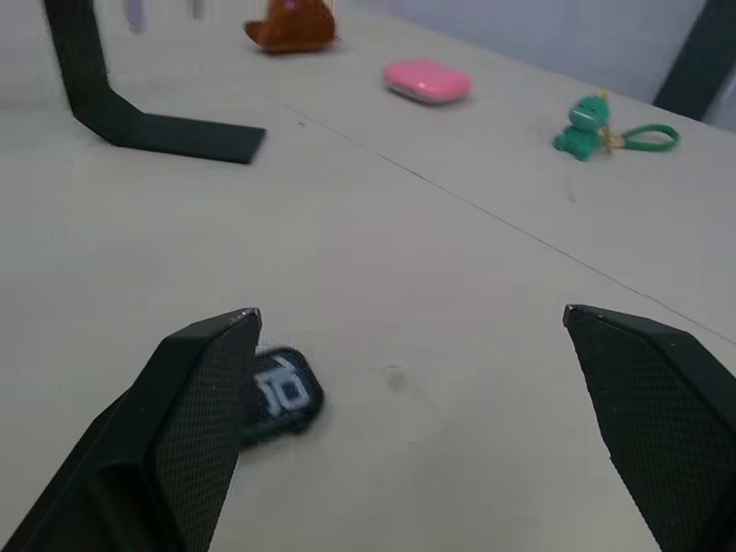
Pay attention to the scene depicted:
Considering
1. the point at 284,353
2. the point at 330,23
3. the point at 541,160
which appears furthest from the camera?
the point at 330,23

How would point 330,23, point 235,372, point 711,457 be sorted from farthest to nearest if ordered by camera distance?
1. point 330,23
2. point 235,372
3. point 711,457

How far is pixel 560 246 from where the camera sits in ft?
0.90

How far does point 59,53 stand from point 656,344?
358 mm

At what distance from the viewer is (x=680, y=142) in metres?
0.43

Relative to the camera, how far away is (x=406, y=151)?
0.35m

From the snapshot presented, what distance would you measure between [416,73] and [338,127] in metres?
0.13

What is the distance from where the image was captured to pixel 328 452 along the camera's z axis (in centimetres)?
15.3

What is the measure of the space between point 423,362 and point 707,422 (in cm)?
13.1

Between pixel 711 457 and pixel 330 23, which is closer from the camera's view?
pixel 711 457

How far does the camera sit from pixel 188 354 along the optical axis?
0.234ft

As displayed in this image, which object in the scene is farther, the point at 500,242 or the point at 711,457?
the point at 500,242

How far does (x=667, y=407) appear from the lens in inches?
2.71

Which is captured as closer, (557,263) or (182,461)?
(182,461)

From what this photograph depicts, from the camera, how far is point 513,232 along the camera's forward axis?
0.28m

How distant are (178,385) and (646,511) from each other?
3.06 inches

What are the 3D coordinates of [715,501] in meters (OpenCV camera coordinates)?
(0.047, 0.031, 0.060)

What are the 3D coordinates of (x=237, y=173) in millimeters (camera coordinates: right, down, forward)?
(-86, -66, 292)

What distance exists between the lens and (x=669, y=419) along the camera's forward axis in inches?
2.69

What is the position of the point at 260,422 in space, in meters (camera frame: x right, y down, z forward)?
(-0.038, 0.051, 0.155)

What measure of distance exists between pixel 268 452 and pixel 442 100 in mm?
373

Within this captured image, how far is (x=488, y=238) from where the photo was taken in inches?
10.65

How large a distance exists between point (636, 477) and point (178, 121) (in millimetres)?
351
